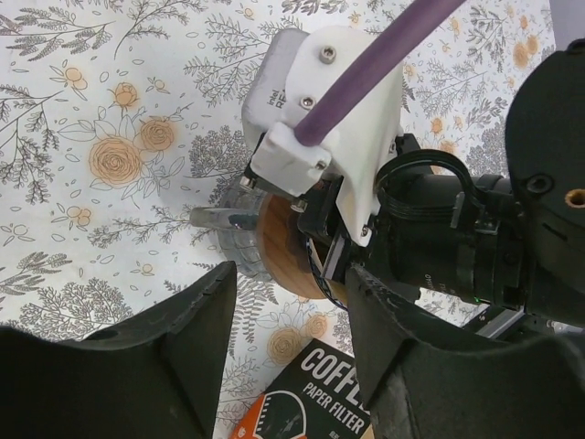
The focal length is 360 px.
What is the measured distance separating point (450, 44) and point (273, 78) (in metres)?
0.469

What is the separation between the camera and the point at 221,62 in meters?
0.332

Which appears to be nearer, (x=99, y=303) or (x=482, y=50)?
(x=99, y=303)

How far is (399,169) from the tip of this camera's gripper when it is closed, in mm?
67

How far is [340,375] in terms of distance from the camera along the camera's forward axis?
314 millimetres

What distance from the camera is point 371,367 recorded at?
0.099 meters

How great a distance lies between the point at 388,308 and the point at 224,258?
26.1cm

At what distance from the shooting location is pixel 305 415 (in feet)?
0.984

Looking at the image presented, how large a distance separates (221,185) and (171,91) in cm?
9.3

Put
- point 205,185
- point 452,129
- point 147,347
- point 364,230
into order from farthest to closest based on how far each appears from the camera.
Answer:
1. point 452,129
2. point 205,185
3. point 364,230
4. point 147,347

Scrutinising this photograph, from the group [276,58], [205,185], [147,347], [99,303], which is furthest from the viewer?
[205,185]

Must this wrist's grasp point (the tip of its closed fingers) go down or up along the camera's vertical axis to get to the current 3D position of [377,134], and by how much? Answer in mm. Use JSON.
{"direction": "up", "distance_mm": 54}

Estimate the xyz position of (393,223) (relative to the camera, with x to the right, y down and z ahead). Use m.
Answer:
(0.048, 0.000, 0.171)

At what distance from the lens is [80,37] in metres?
0.278

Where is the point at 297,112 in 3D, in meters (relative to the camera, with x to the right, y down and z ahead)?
(0.001, -0.035, 0.114)

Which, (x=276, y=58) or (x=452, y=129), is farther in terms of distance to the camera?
(x=452, y=129)

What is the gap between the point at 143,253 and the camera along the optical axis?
0.995 ft

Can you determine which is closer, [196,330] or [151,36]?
[196,330]

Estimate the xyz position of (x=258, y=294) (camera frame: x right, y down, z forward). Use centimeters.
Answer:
(-3.5, 7.1, 35.4)

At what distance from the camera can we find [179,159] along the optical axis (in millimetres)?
316

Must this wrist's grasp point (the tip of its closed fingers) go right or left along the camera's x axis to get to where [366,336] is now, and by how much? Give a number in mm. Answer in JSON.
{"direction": "right", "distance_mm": 23}

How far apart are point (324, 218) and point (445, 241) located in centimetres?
5.3

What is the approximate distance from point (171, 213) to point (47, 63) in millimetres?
145

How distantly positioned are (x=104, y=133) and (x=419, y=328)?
0.293 m

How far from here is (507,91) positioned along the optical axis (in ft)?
1.788

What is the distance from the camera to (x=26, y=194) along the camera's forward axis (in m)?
0.264

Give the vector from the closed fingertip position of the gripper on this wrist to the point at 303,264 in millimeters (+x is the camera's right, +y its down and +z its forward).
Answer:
(8, 10, 102)
